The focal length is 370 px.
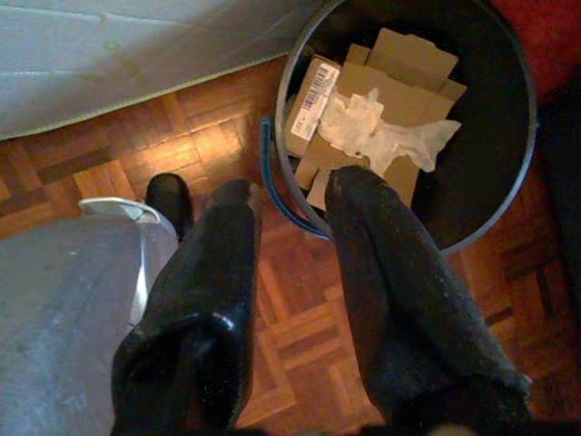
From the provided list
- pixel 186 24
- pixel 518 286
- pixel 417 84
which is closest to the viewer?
pixel 186 24

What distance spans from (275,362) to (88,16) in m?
0.618

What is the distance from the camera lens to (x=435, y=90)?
1.510 ft

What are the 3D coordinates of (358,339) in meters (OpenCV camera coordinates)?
(0.013, 0.025, 0.073)

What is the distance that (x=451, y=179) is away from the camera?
0.476m

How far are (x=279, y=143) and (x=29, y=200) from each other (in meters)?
0.483

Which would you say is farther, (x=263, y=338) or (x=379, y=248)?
(x=263, y=338)

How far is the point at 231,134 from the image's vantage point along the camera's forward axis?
631mm

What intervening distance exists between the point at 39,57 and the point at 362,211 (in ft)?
1.342

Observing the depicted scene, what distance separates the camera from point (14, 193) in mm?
599

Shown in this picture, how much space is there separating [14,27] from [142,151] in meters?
0.327

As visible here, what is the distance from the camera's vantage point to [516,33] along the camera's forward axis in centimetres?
37.7

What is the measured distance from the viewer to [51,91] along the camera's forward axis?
0.437m

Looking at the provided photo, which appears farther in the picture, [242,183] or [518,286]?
[518,286]

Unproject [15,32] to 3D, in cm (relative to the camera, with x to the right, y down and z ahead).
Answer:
(-22.5, -14.9, 30.1)

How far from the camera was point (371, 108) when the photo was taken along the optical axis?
48.1 cm

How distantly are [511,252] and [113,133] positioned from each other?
0.786 m

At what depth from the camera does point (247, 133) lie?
25.00 inches

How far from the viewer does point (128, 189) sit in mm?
622

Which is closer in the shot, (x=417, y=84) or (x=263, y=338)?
(x=417, y=84)

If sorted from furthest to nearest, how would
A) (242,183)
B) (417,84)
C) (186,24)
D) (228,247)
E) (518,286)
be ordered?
(518,286) → (417,84) → (186,24) → (242,183) → (228,247)

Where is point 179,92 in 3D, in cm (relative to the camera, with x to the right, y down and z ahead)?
(-18.6, -20.3, 61.0)

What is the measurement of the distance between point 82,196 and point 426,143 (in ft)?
1.798
